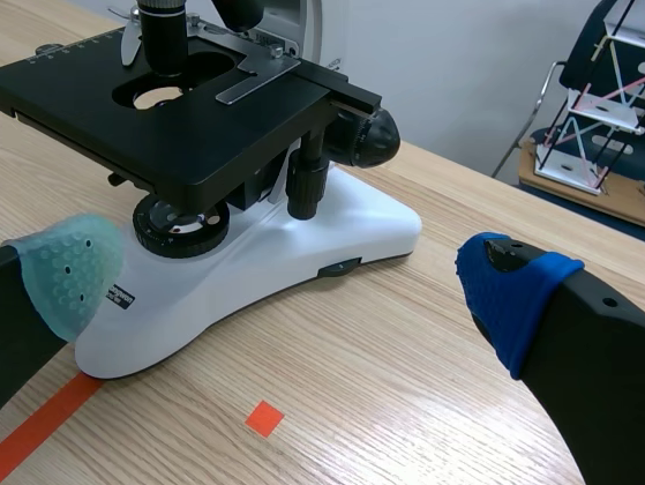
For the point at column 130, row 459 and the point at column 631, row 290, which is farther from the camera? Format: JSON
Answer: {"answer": "point at column 631, row 290"}
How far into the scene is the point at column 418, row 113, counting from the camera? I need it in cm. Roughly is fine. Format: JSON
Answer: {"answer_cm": 142}
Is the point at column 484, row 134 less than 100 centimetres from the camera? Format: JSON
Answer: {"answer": false}
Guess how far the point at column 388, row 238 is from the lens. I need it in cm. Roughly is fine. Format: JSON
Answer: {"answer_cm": 40}
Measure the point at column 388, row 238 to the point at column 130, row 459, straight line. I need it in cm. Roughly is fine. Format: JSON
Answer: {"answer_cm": 25}
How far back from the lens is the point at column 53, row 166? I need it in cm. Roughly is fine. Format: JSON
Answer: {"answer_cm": 45}
